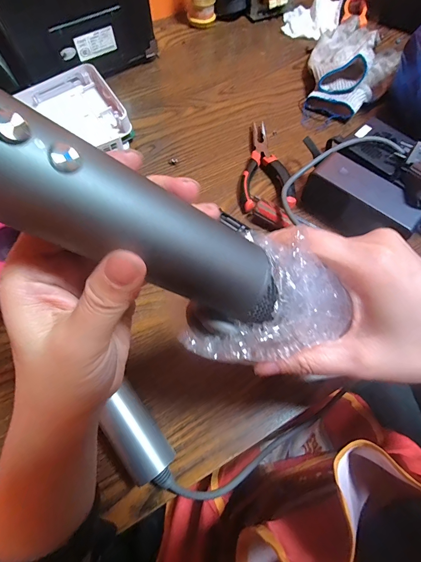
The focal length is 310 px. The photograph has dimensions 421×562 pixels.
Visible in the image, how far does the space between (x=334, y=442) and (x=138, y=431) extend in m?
0.291

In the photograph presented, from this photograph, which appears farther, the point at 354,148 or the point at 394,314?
the point at 354,148

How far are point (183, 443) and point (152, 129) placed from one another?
1.357 feet

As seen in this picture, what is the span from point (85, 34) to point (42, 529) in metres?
0.556

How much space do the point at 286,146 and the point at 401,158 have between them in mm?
150

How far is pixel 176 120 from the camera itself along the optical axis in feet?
1.526

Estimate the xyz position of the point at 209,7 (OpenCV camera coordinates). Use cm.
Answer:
(-0.1, -47.7, 54.8)

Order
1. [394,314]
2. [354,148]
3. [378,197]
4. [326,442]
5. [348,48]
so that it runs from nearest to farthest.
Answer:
[394,314]
[378,197]
[354,148]
[326,442]
[348,48]

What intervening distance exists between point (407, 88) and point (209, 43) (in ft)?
1.138

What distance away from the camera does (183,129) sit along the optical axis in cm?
45.6

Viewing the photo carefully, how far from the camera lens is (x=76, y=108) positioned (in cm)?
44.5

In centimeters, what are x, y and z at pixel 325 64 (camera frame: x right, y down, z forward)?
(17.7, -33.5, 48.6)

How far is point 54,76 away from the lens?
437 millimetres

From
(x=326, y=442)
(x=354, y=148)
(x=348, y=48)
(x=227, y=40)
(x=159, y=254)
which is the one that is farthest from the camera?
(x=227, y=40)

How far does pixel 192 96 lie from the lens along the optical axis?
487 mm

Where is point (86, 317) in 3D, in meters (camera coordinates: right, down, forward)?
(-0.048, 0.014, 0.122)

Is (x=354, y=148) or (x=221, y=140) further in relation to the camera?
(x=221, y=140)

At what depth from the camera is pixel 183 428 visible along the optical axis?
0.968ft

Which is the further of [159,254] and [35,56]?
[35,56]

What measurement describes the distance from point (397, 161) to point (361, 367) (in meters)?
0.312

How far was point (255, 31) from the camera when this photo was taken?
0.578 m

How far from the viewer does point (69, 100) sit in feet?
1.463

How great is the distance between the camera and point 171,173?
0.427 metres
